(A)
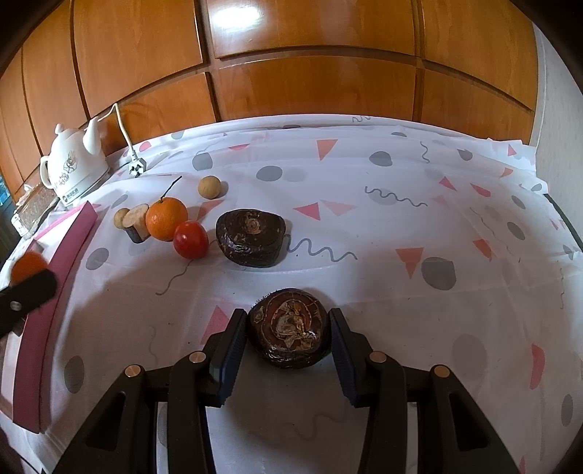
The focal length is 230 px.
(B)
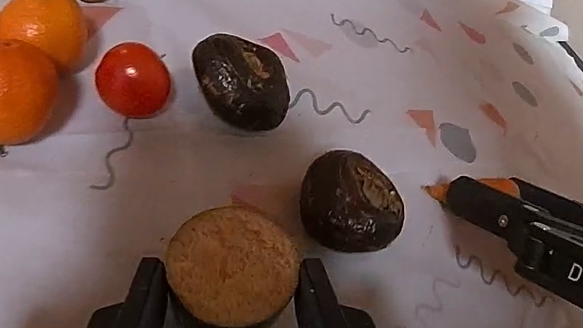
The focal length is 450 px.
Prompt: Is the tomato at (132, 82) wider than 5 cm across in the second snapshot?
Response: nope

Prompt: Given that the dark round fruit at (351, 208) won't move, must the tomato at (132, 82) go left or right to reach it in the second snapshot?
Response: right

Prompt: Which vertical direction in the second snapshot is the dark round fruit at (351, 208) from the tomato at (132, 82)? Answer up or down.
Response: down

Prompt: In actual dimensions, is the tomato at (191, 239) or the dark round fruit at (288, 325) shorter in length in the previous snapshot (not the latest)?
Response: tomato

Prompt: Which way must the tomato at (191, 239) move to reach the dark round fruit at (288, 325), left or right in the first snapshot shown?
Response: right

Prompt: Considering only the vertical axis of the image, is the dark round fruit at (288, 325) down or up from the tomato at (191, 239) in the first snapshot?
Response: down

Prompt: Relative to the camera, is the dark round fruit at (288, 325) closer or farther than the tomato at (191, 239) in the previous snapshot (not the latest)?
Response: closer

